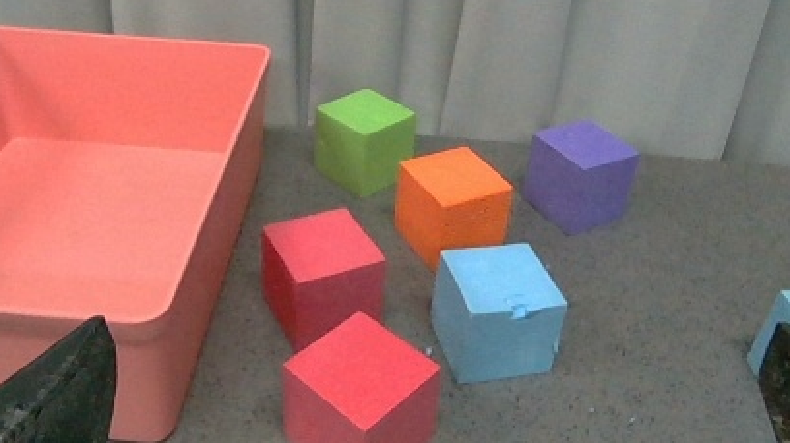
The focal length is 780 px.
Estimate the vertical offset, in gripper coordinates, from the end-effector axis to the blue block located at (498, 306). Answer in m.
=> Down: 0.200 m
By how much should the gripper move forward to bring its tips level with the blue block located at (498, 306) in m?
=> About 0.275 m
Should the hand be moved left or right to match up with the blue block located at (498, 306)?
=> Right
